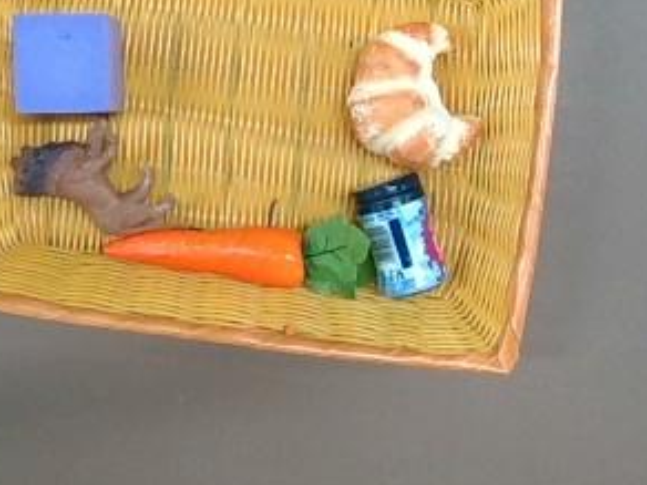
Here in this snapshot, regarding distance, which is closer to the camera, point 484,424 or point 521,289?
point 521,289

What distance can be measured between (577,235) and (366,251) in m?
0.16

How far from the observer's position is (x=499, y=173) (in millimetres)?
586

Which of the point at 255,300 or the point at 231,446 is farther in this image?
the point at 231,446

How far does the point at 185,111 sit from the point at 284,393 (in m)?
0.21

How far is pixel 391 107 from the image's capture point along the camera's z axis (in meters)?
0.56

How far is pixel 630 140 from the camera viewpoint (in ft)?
2.00

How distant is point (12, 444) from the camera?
2.077 ft

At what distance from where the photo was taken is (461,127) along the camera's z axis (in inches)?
22.68

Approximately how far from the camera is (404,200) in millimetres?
577

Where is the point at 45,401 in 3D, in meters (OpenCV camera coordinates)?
(-0.204, 0.117, 0.629)

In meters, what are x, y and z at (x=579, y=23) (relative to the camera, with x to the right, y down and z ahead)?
(0.180, -0.154, 0.598)

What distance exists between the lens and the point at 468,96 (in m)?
0.60

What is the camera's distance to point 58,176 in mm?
580

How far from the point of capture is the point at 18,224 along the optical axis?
60.5cm

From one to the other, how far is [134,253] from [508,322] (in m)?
0.26

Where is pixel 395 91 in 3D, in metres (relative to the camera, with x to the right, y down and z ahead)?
(0.048, -0.099, 0.564)

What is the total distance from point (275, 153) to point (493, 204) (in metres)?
0.16

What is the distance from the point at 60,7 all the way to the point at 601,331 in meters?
0.45

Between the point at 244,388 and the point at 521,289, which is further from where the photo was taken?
the point at 244,388

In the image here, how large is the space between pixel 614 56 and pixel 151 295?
0.36 metres
